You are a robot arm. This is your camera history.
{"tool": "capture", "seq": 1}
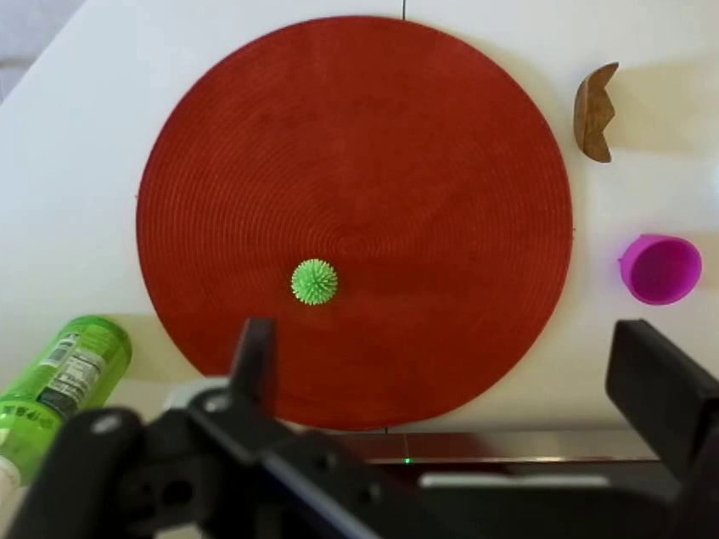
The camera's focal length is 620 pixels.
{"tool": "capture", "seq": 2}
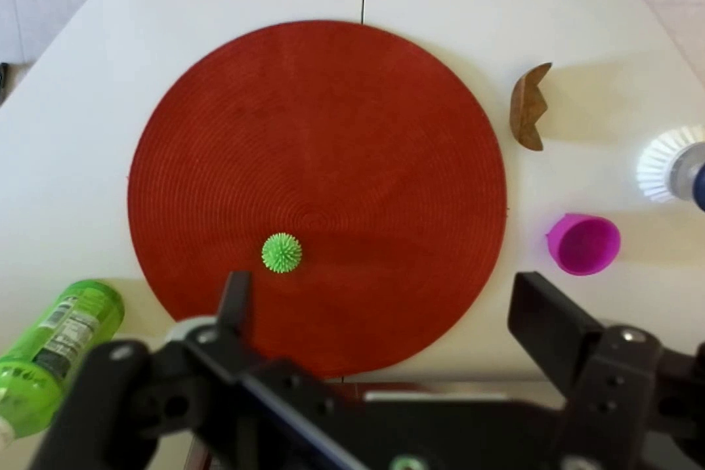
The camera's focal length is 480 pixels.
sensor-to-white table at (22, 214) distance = 19.3 in
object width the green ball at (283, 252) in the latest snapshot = 1.5 in
